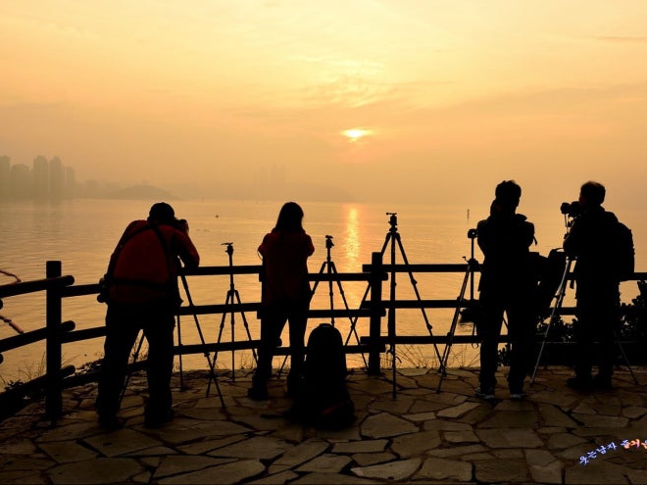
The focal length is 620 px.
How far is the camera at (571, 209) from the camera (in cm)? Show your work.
Opposite edges: (560, 209), (581, 209)
Physical size ≈ 24.3 cm
Apparent size = 581 - 560 = 21 px
Depth = focal length * physical size / apparent size = 620 * 24.3 / 21 = 717.4 cm
